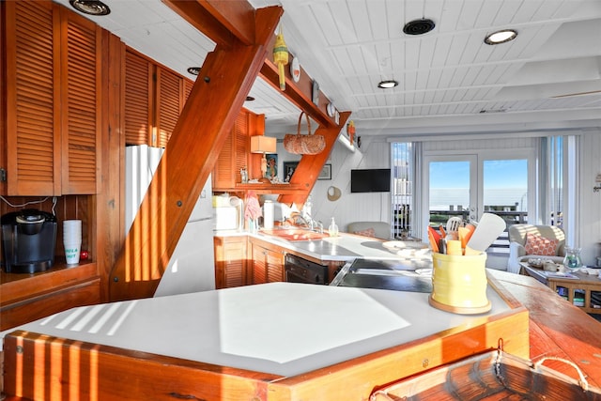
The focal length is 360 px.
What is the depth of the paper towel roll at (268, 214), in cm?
414.8
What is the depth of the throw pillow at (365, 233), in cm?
628.5
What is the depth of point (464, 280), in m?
1.021
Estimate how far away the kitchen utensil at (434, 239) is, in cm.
119.6
